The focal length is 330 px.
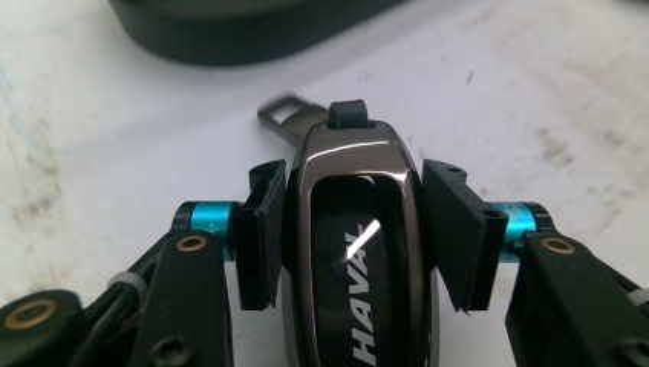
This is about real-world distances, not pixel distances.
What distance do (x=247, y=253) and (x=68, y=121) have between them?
0.14m

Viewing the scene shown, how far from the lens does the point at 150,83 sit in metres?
0.17

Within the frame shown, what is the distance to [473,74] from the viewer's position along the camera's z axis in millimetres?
178

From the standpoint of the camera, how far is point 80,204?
0.14m

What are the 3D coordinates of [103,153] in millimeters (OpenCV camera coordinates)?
(-101, -14, 151)

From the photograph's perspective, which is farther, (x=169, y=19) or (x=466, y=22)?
(x=466, y=22)

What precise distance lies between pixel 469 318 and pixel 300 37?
15.4 centimetres

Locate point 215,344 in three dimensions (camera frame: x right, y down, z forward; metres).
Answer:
(-0.015, 0.023, 0.047)

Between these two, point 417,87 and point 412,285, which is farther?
point 417,87

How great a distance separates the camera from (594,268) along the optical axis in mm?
61

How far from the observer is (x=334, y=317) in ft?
0.28

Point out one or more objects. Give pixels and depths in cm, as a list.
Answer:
- small metal clip (286, 116): 16.1 cm
- glossy dark key fob (352, 153): 9.8 cm

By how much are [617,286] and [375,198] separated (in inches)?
2.09

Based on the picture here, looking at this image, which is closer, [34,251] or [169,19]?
[34,251]

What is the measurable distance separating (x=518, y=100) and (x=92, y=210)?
8.05 inches

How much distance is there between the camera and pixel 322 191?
0.09 metres

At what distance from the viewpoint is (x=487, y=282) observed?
0.243ft

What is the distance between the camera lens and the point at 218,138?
0.15 metres
